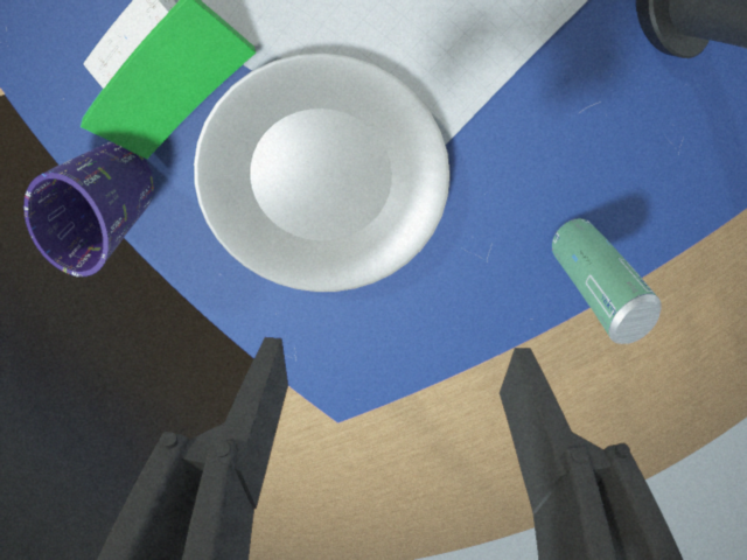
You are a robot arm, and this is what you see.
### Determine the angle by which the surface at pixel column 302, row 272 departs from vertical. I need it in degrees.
Approximately 66 deg

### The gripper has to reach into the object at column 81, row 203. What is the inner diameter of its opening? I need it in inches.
Approximately 3 in

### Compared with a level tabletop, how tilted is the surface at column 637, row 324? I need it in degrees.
Approximately 0 deg

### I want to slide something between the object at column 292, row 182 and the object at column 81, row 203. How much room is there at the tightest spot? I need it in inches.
Approximately 2 in

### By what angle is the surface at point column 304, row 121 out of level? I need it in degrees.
Approximately 0 deg

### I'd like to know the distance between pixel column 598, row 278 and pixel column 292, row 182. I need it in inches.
Approximately 11 in

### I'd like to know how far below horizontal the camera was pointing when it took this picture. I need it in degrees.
Approximately 54 deg

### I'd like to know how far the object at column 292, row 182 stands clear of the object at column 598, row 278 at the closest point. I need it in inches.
Approximately 5 in

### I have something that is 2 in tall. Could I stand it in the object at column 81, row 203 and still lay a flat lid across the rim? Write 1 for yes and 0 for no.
1

